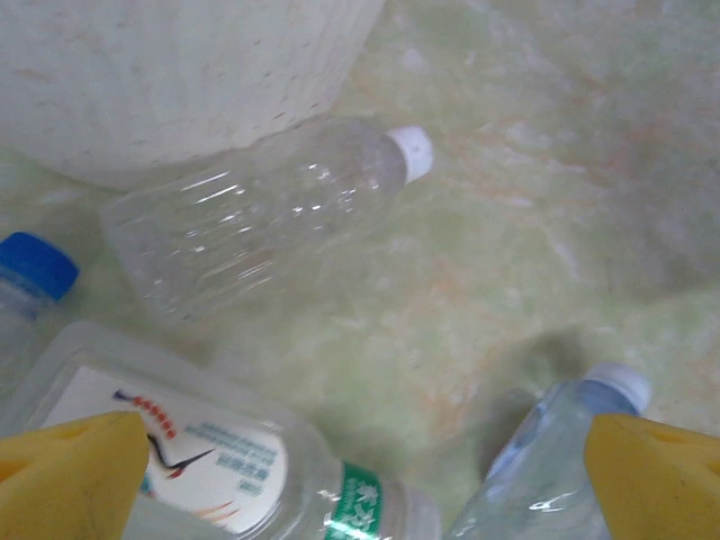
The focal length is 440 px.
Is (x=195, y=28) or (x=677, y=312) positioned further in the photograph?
(x=677, y=312)

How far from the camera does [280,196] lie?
7.42 inches

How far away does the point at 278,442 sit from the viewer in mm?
156

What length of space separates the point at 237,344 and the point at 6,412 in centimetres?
9.8

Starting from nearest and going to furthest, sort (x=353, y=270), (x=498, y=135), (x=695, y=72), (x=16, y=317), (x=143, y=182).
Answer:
(x=16, y=317), (x=143, y=182), (x=353, y=270), (x=498, y=135), (x=695, y=72)

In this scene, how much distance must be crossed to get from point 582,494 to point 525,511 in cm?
2.8

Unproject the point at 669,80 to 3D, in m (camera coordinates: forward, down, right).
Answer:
(0.419, -0.181, 0.297)

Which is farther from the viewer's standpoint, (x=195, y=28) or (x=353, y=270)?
(x=353, y=270)

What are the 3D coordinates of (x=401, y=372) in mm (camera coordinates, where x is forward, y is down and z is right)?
(240, 56, 22)

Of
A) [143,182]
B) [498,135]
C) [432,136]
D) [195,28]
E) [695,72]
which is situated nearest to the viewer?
[195,28]

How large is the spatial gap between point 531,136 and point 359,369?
22.4 cm

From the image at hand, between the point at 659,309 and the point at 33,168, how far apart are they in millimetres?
399

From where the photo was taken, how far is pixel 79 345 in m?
0.14

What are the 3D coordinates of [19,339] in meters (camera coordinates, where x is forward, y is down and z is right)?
(0.180, 0.029, -0.140)

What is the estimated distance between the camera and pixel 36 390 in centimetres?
13.6

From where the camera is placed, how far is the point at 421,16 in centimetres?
33.9

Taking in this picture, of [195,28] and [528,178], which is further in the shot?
[528,178]

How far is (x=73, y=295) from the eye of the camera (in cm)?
20.3

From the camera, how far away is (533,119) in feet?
1.12

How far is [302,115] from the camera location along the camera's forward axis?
8.50 inches

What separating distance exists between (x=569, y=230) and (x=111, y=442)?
31.0 centimetres

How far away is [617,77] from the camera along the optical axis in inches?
15.50

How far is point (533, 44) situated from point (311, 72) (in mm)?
274
